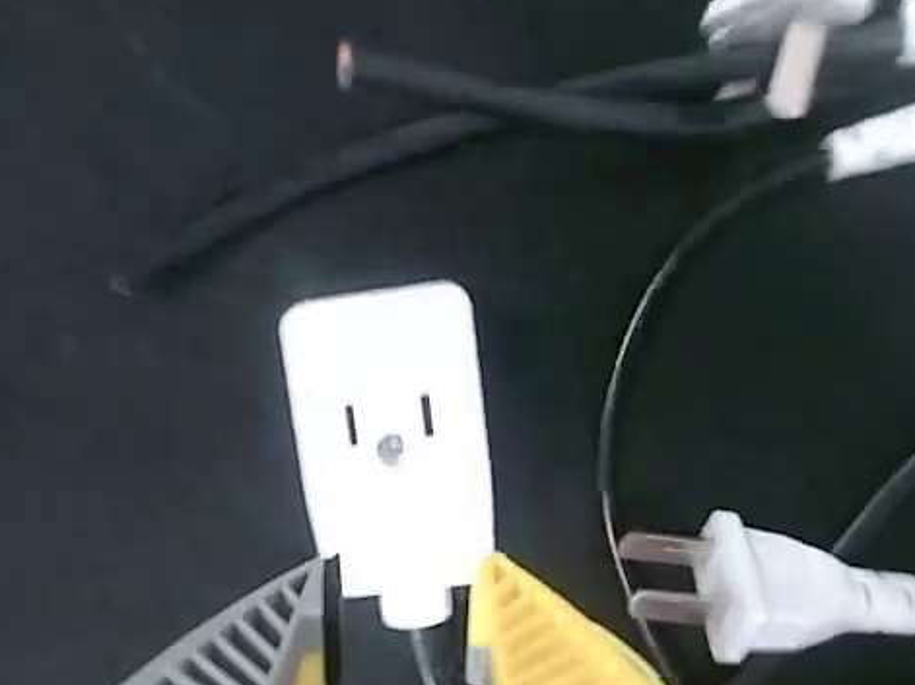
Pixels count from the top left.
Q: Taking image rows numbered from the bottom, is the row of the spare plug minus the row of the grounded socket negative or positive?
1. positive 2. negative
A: 2
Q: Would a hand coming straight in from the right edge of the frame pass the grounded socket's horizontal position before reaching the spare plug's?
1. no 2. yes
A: 1
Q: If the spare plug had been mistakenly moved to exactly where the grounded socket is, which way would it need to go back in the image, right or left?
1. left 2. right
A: 2
